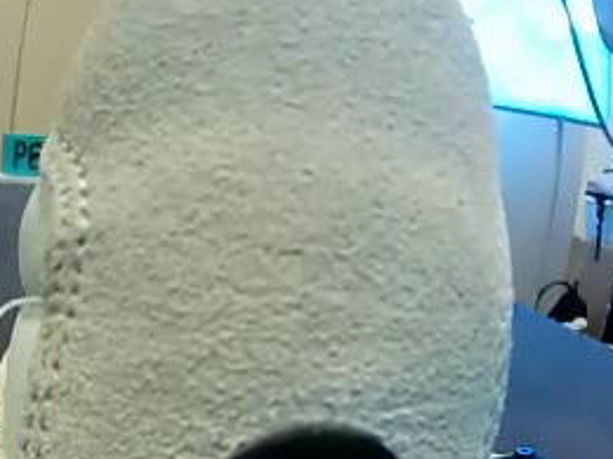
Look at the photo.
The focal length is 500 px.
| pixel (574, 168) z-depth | 267 cm |
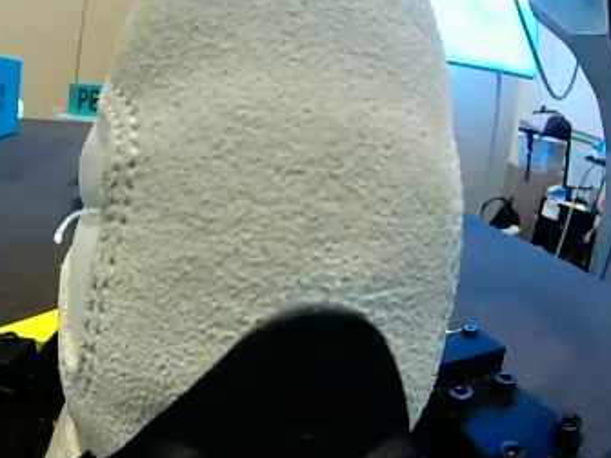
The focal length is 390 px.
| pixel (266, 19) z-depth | 6 cm |
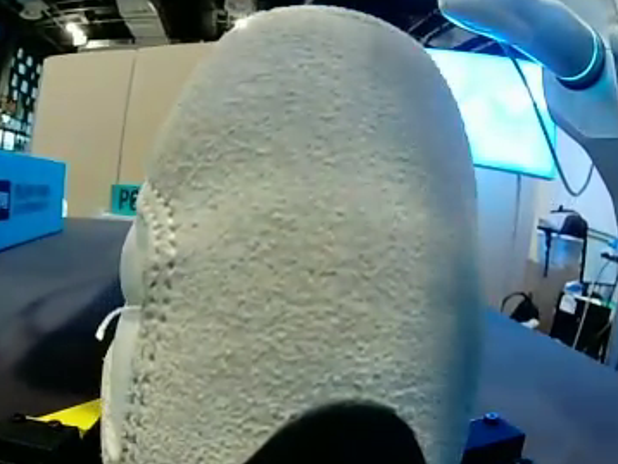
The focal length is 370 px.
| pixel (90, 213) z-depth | 219 cm |
